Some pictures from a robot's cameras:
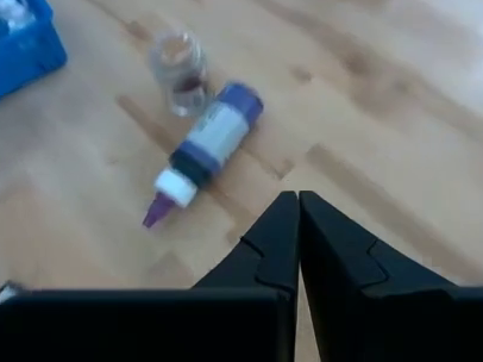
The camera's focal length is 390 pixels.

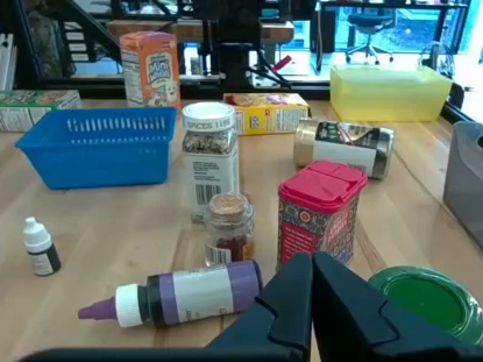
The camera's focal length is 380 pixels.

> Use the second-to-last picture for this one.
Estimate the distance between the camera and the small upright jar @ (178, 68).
About 272 mm.
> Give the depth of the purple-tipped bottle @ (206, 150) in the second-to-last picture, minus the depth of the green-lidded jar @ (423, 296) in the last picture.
118 mm.
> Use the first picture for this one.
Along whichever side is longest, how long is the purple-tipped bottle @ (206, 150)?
About 121 mm.
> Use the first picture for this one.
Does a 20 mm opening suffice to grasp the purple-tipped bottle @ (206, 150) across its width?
Nope.
